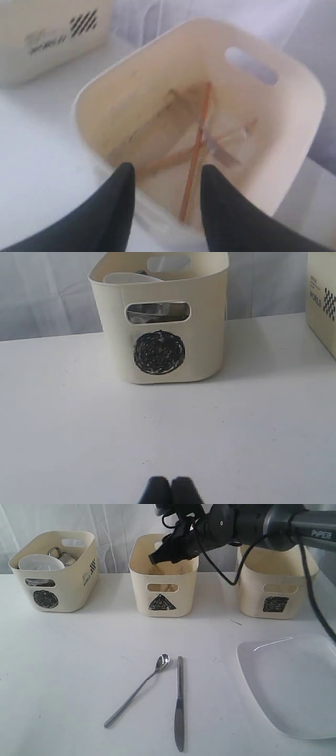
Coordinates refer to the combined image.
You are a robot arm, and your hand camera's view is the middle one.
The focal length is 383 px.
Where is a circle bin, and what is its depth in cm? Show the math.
Pixel: (162, 318)
Edge pixels: (99, 314), (225, 307)
Size in the image = sqrt((225 - 99)^2 + (314 - 307)^2) = 126 px
True size: about 15.7 cm
Distance from the camera = focal length * true size / size in the image = 383 * 15.7 / 126 = 47.7 cm
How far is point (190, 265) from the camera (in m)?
0.657
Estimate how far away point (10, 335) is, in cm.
79.1
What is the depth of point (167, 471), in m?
0.379
